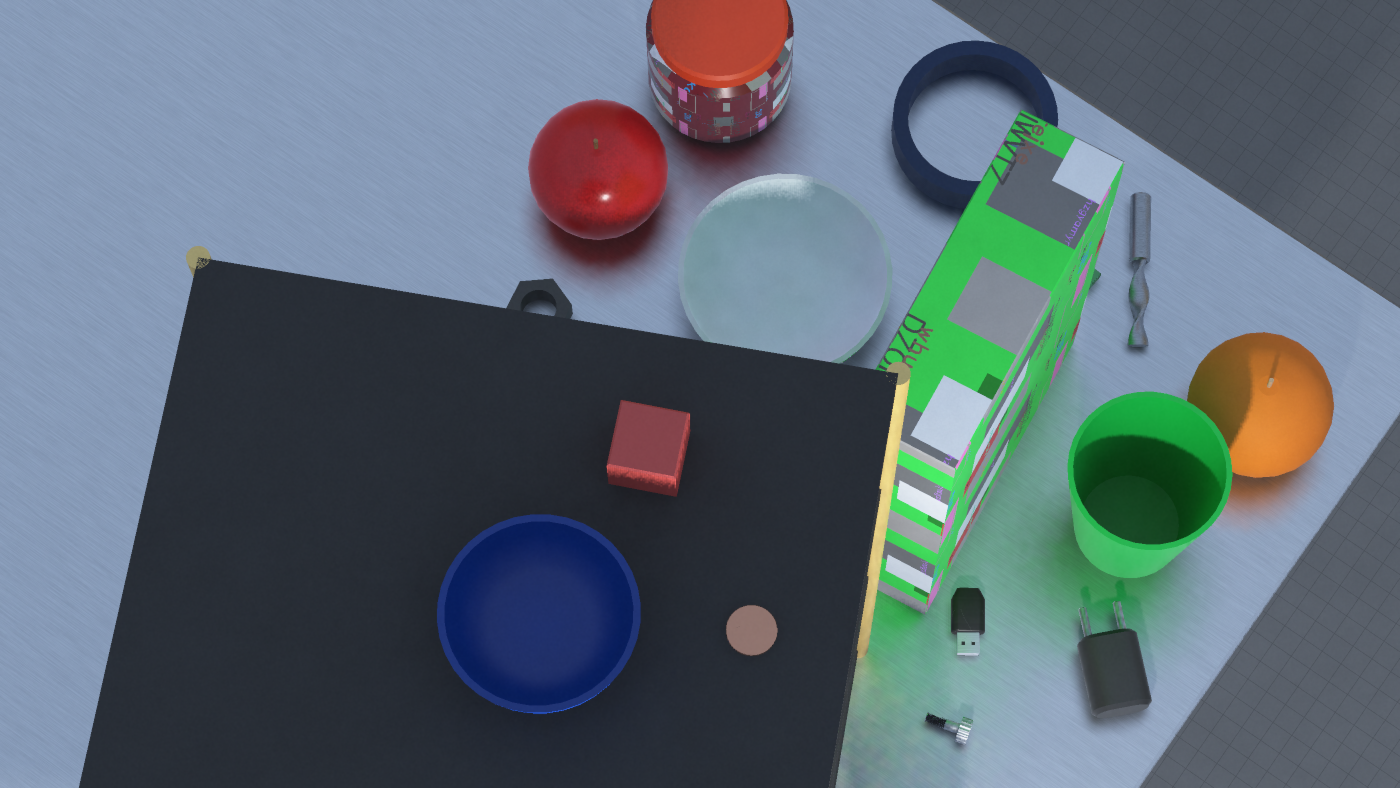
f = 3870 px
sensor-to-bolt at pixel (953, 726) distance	6.9 ft
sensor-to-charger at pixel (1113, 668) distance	6.8 ft
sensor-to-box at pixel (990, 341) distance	6.1 ft
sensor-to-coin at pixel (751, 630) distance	5.2 ft
